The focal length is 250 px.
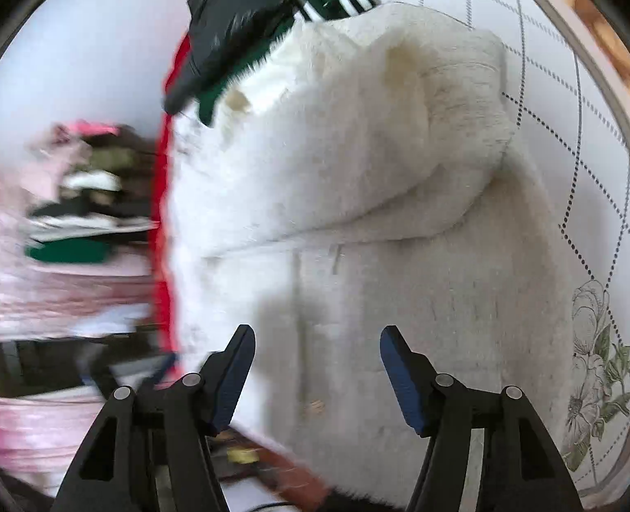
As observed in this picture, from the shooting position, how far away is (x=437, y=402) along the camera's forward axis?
66mm

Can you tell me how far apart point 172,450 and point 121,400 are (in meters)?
0.028

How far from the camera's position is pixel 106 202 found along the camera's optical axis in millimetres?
1080

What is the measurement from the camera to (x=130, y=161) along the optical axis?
1218mm

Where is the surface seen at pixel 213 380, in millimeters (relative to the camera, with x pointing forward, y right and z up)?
(76, -35, -43)

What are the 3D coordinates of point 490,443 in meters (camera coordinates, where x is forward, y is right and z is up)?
(0.050, 0.057, -0.060)

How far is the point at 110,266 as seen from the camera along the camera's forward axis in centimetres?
123.0

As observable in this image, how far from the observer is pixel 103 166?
1044 millimetres

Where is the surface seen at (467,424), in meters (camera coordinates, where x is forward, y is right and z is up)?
(0.051, 0.043, -0.048)

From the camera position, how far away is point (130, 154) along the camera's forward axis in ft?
3.959

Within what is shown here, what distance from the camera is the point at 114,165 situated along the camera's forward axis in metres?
1.108

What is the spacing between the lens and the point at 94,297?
1.146 m

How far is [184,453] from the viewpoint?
43 millimetres

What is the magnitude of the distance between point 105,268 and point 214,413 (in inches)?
67.58
